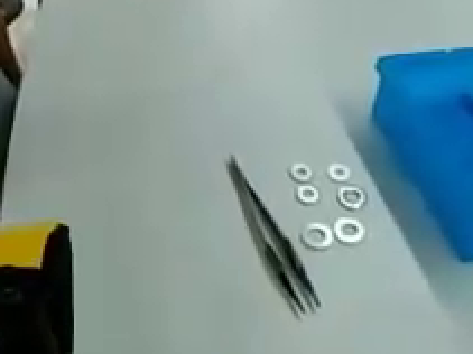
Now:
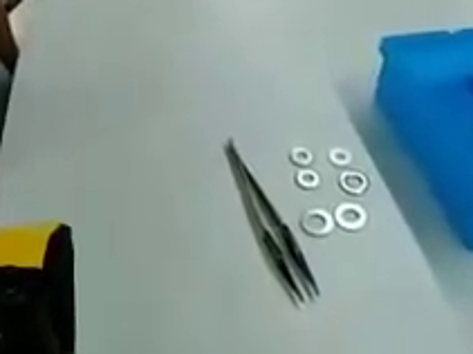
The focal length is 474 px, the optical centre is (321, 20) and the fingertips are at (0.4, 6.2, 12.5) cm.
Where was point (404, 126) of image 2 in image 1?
[401, 143]
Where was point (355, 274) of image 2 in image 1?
[354, 285]
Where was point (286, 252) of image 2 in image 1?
[287, 264]
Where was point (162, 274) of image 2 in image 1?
[166, 285]
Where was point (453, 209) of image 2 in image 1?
[449, 223]
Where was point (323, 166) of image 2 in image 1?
[322, 182]
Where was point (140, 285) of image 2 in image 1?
[144, 296]
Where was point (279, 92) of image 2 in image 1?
[278, 110]
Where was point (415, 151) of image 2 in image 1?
[412, 167]
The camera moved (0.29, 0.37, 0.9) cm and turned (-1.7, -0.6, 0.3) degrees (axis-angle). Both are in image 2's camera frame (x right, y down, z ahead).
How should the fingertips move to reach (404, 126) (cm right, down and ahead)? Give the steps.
Match in image 1: (401, 143)
Lens distortion: small
Without the rotation = (401, 143) rotated by (1.7, 0.6, -0.3) degrees = (406, 128)
Parallax in x = 406 - 404 = 2 px, too small to triangulate
Depth: about 32.9 cm
Right of the camera: about 5.9 cm
Down from the camera: about 7.6 cm
Offset = (right, down, depth) - fingertips = (5.9, 7.6, 32.9) - (0.4, 6.2, 12.5) = (5.5, 1.4, 20.4) cm
If I closed now, would that point be between the fingertips? no
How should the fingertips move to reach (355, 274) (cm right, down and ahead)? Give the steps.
Match in image 1: (354, 285)
Lens distortion: too large to triangulate
Depth: about 23.9 cm
Right of the camera: about 1.9 cm
Down from the camera: about 14.3 cm
Offset = (right, down, depth) - fingertips = (1.9, 14.3, 23.9) - (0.4, 6.2, 12.5) = (1.5, 8.1, 11.4) cm
If I closed now, would that point be between the fingertips? no
